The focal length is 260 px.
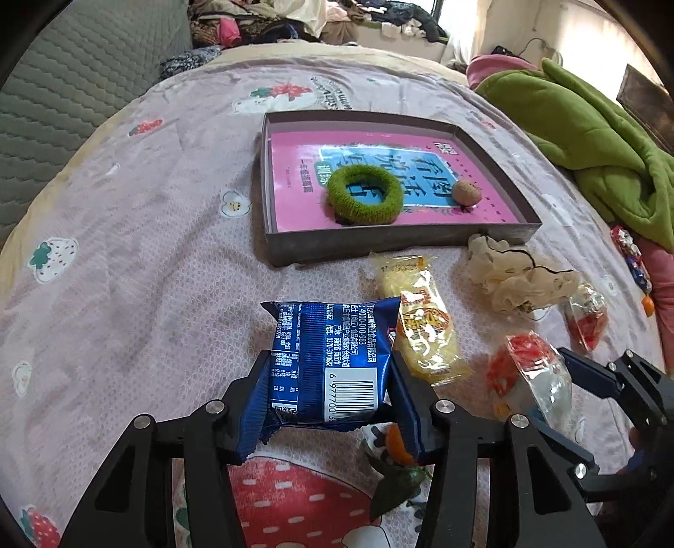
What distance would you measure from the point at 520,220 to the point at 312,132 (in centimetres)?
29.7

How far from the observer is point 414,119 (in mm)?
321

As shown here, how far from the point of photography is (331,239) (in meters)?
0.189

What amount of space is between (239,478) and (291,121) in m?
0.382

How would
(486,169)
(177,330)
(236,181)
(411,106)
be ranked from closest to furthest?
(177,330) → (236,181) → (486,169) → (411,106)

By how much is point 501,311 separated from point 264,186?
9.19 inches

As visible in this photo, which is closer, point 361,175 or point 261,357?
point 261,357

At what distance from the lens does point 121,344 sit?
14.2 centimetres

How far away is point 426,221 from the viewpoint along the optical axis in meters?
0.238

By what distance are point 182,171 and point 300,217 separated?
0.165 m

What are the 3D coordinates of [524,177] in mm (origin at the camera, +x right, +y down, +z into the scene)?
(339, -198, 336)

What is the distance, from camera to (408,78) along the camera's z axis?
1.776ft

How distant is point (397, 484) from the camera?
0.335 ft

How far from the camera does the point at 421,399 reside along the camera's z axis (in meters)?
0.083

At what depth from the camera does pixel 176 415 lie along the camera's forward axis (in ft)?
0.403

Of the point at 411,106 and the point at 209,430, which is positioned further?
the point at 411,106

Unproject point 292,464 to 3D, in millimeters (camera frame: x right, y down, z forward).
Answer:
(-23, 102, 126)

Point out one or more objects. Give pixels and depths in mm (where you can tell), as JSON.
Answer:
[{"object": "small brown nut", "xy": [466, 193], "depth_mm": 241}, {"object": "yellow snack bar", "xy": [418, 322], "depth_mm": 155}, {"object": "fuzzy green ring", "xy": [364, 199]}, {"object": "blue snack packet", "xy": [326, 361], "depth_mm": 106}, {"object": "shallow grey box", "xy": [379, 247], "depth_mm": 207}, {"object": "rumpled green blanket", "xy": [590, 135]}]
